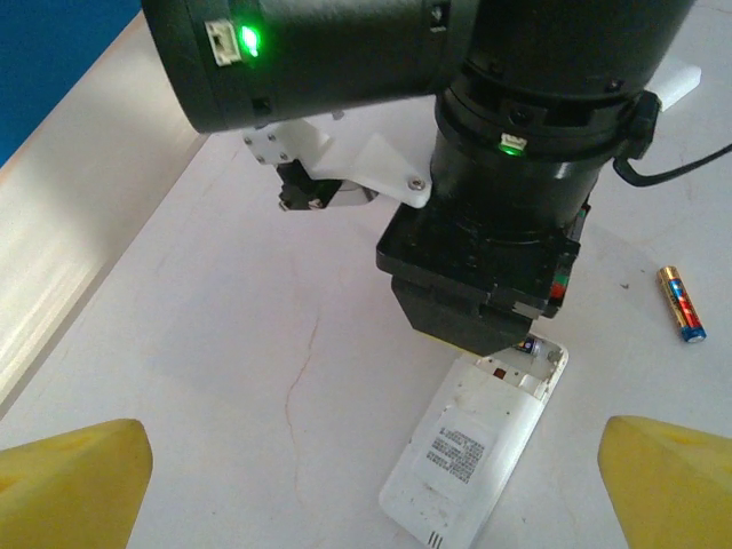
If air were blown at the battery at (692, 331) from the photo's middle outward, which way would the battery at (692, 331) be pushed, right or left? Right.
Suppose a tracker confused the two and placed the green light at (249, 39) at the battery at (692, 331)'s location. In the image, is its error toward the right or left? Right.
In a depth map from this camera where larger values mean farther, would the battery at (692, 331) have a smaller value than the green light? No.
Suppose a laser rangefinder on the camera measures both. Which reflection returns later, the green light or the battery at (692, 331)? The battery.
If this photo were placed immediately to the left of another photo, would the green light be closer to the join than to this photo's outer edge? No.
